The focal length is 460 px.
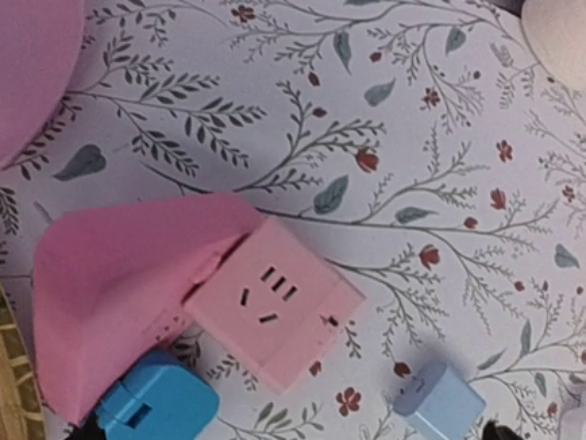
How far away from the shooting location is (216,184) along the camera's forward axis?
263 mm

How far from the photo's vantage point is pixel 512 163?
1.049ft

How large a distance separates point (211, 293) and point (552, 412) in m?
0.28

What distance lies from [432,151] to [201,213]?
0.18 metres

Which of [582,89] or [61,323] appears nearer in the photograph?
[61,323]

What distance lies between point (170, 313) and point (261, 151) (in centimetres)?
11.8

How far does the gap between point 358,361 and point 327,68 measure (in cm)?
18.8

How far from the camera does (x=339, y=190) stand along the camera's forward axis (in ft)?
0.92

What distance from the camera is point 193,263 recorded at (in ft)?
0.58

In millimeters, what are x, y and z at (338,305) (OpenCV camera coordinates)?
(20, 37, 196)

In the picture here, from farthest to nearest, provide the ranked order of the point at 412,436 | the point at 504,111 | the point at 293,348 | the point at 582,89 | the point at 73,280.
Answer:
1. the point at 582,89
2. the point at 504,111
3. the point at 412,436
4. the point at 293,348
5. the point at 73,280

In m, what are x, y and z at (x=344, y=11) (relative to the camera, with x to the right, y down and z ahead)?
(0.037, -0.149, 0.306)

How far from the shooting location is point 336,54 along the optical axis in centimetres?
29.7

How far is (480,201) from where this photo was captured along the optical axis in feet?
1.00

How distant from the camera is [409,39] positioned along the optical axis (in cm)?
31.5

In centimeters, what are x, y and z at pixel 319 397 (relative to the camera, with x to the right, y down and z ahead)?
(1.5, 10.4, 25.6)

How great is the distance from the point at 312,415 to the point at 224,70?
0.707ft

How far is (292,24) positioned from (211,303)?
0.20 meters

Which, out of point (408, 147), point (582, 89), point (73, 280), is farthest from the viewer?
point (582, 89)

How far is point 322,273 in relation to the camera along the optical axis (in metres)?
0.20

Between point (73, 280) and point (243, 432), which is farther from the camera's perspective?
point (243, 432)

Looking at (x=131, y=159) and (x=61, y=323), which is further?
(x=131, y=159)

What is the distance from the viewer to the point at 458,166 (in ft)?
1.00
